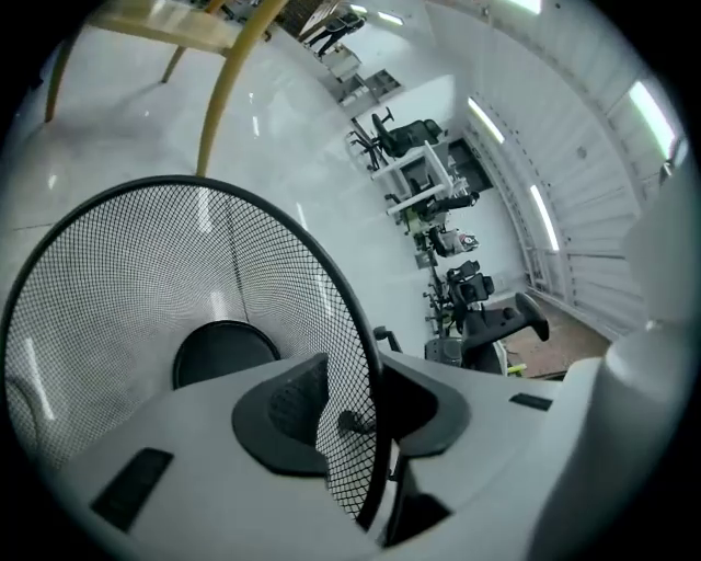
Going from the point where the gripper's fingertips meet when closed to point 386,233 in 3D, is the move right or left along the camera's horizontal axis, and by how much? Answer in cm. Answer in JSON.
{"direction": "right", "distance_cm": 30.9}

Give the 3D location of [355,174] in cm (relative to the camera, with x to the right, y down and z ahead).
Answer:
(5.6, -83.8, 123.9)

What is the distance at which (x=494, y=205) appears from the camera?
321.3 centimetres

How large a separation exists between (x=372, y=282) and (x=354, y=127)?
3138 mm

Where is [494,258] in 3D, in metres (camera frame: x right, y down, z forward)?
(3.650, -0.459, 3.345)

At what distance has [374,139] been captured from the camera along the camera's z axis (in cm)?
161.8

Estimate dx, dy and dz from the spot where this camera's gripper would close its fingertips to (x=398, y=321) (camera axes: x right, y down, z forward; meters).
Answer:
(0.296, 0.225, 0.864)

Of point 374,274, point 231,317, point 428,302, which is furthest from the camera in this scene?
point 428,302

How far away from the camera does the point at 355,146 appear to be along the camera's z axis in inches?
67.20

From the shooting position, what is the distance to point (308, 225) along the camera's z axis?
55.7 centimetres

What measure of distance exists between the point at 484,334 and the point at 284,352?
1.792 feet

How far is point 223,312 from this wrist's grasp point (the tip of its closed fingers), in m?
0.295

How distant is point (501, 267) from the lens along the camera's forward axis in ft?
10.691

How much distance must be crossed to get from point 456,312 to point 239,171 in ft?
7.018

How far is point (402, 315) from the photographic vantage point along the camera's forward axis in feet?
3.520

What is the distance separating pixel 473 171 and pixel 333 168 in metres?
4.718

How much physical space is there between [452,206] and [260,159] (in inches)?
78.53

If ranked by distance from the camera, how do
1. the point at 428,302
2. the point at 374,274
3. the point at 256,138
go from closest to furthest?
the point at 256,138 < the point at 374,274 < the point at 428,302

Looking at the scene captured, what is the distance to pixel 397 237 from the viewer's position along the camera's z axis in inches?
67.01

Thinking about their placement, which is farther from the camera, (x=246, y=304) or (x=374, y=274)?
(x=374, y=274)

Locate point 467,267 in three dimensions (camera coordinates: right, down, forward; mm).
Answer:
(2765, -197, 3383)

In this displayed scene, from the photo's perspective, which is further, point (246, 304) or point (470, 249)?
point (470, 249)

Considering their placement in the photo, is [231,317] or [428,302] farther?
[428,302]

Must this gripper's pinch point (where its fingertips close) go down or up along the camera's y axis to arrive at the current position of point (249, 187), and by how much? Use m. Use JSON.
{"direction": "up", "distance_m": 0.301}

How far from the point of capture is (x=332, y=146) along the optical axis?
41.50 inches

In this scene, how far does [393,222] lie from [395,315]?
4.041 ft

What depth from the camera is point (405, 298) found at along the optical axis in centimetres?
126.4
